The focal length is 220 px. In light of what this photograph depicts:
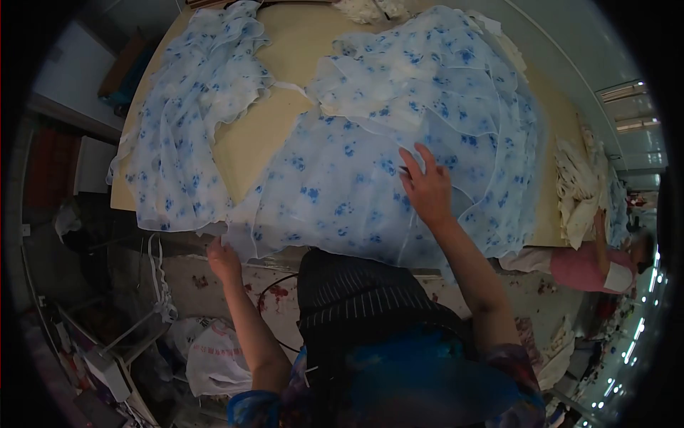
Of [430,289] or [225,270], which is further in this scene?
[430,289]

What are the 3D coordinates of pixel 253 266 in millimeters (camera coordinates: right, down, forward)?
(-534, 272, 1256)

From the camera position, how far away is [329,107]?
0.510m

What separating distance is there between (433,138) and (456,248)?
0.788 feet

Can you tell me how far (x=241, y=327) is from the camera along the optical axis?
38.2cm

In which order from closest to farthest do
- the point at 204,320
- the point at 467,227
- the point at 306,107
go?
1. the point at 467,227
2. the point at 306,107
3. the point at 204,320

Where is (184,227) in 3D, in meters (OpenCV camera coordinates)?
(-0.452, 0.013, 0.519)

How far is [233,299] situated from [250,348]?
0.108 m

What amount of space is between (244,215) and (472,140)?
605mm

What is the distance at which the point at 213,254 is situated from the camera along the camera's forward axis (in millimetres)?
449

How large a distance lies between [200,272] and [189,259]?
0.378 feet

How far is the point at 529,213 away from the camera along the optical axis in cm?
57.8

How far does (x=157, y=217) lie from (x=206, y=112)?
1.165ft

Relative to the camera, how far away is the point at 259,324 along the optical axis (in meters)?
0.395

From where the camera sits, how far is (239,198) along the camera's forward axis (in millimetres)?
530

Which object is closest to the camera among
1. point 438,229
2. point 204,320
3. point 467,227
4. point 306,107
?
point 438,229

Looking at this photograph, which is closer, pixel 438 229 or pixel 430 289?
pixel 438 229

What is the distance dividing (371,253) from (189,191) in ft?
1.844

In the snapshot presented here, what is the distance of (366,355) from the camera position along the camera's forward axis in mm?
209

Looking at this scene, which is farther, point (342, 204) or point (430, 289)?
point (430, 289)

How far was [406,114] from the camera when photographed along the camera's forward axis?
432 mm

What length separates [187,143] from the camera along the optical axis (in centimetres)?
48.7

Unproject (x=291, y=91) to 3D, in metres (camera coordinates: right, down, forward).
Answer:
(-0.147, -0.394, 0.566)
